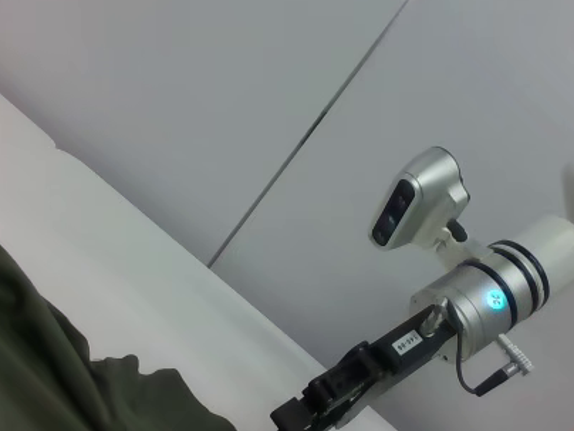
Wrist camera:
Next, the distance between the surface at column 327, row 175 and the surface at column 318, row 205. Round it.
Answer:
Roughly 0.03 m.
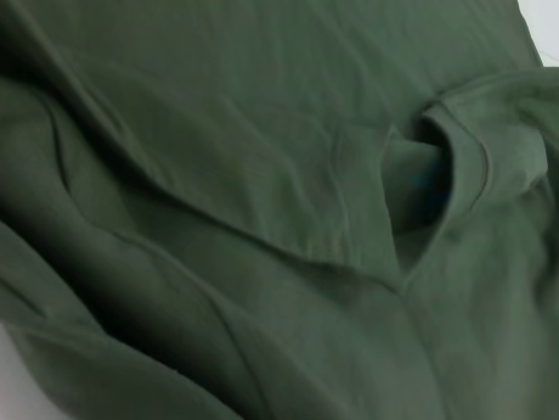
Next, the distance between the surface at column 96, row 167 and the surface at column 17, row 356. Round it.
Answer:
Roughly 0.07 m.
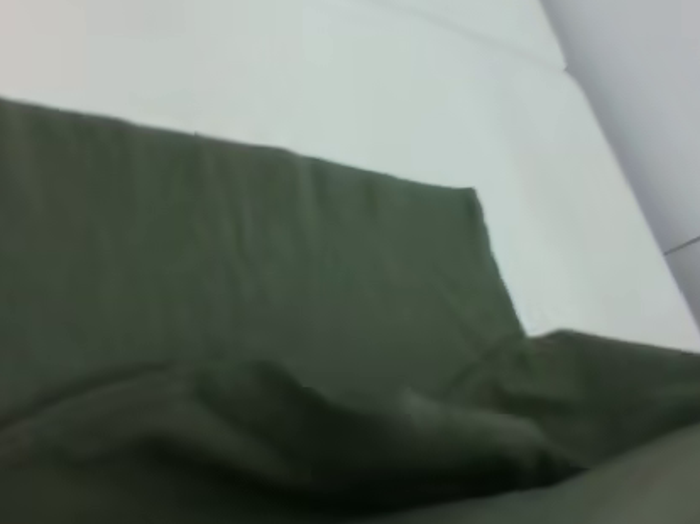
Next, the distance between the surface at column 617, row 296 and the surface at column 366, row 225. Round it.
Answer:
Roughly 0.36 m.
